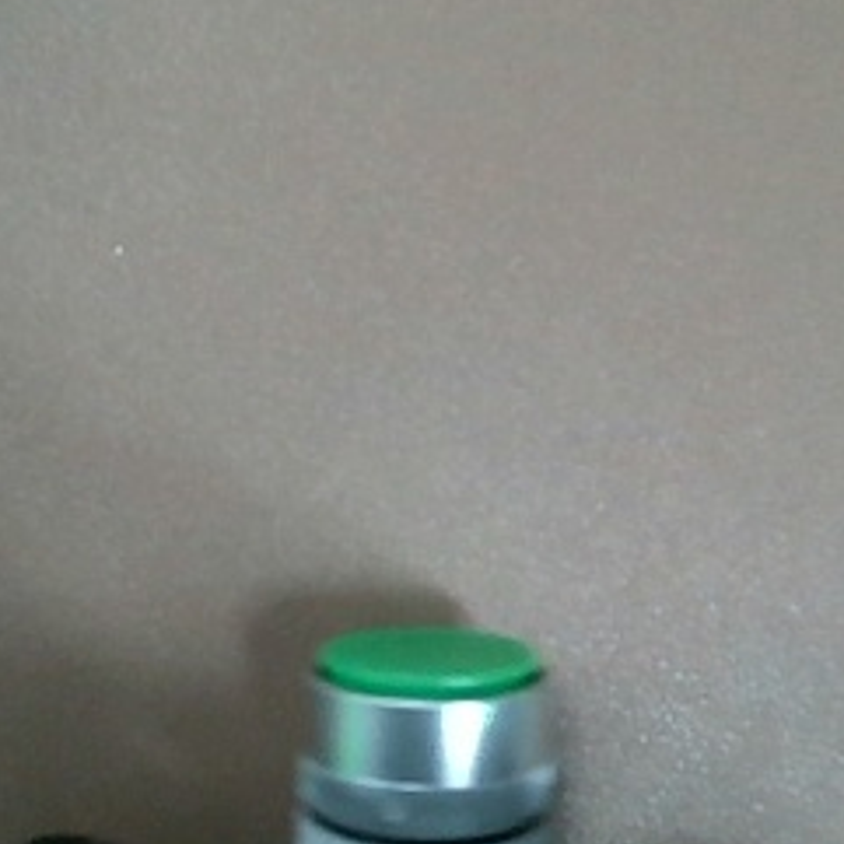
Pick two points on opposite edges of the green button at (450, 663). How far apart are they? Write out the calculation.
Physical size ≈ 2.3 cm
Opposite edges: (316, 663), (541, 663)
Size in pixels = 541 − 316 = 225 px
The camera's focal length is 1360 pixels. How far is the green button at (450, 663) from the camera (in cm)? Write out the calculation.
Distance = focal length × physical size / size in pixels = 1360 × 2.3 / 225 = 13.9 cm
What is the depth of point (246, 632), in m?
0.153
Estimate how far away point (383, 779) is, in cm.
13.2
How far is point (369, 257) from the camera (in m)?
0.153
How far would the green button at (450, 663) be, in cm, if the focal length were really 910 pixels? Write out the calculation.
Distance = focal length × physical size / size in pixels = 910 × 2.3 / 225 = 9.3 cm
